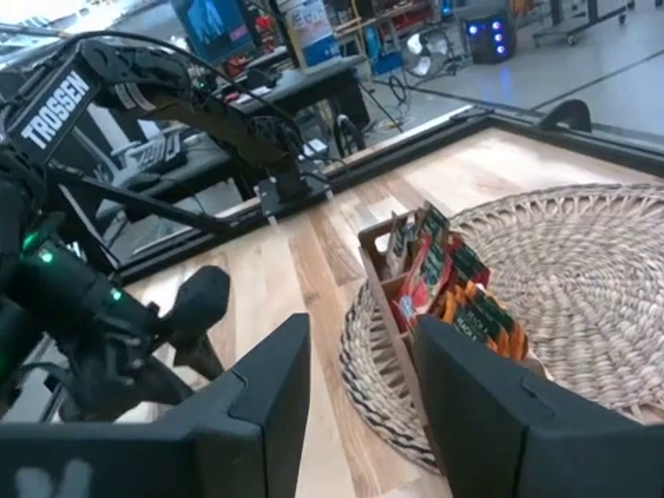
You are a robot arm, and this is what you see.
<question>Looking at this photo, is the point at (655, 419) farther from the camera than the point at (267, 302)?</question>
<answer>No.</answer>
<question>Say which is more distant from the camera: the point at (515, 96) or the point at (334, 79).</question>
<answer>point at (515, 96)</answer>
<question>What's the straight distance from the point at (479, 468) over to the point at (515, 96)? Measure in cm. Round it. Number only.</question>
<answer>395</answer>
